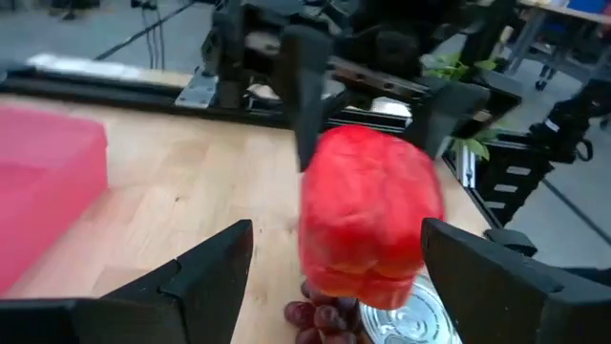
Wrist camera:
how much left or right till im lined up with the red pepper seen at (369, 184)
[millimetres] Roughly is fine. Answer in a sentence.
=> The side offset from the fingertips to the red pepper seen at (369, 184) works out to 16 mm right.
I'd like to know the vertical offset, gripper frame, from my fingers' line to the red pepper seen at (369, 184). [millimetres] Roughly is fine. Answer in a sentence.
=> On the wrist cam picture, the red pepper seen at (369, 184) is away from where the fingers aim, vertically, by 7 mm up.
Given the gripper's current pointing direction, how far ahead of the fingertips is the red pepper seen at (369, 184), in millimetres? Roughly is fine. Answer in a sentence.
=> The fingertips would come level with the red pepper seen at (369, 184) after a forward move of 25 mm.
